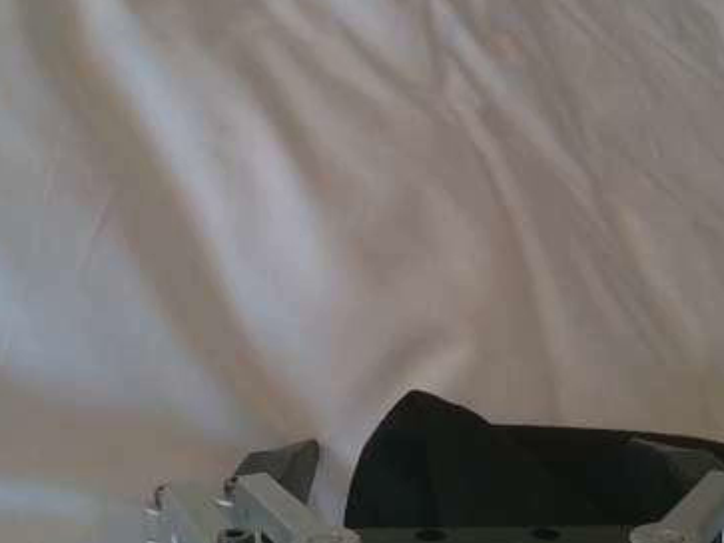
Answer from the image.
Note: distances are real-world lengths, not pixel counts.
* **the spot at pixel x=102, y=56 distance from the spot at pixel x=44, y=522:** 15.8 cm
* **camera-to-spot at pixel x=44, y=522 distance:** 16.5 cm
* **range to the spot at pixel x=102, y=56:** 26.5 cm
